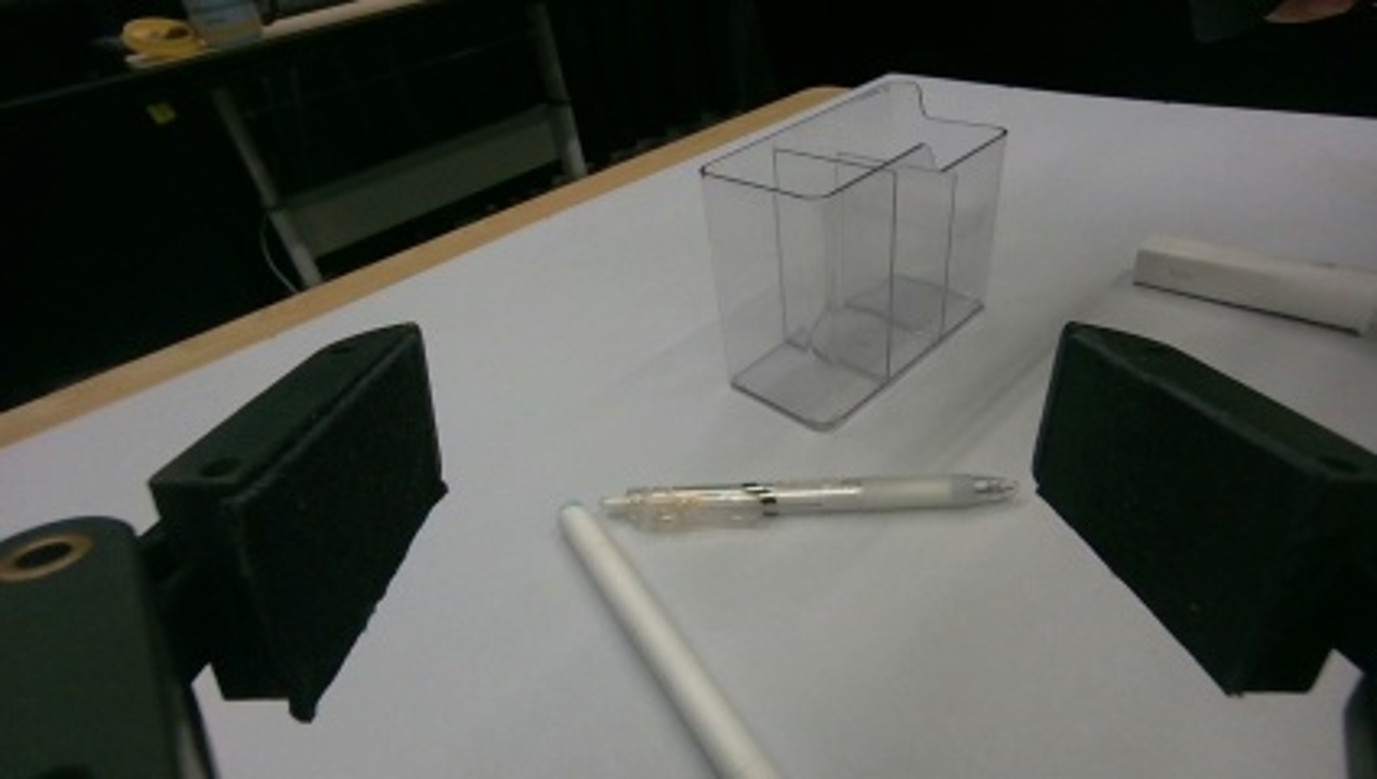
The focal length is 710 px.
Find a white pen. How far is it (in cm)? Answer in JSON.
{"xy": [725, 504], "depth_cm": 26.6}
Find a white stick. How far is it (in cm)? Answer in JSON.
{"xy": [638, 608], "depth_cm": 22.4}
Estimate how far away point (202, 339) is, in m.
0.486
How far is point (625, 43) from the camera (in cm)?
262.6
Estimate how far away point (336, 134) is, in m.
1.825
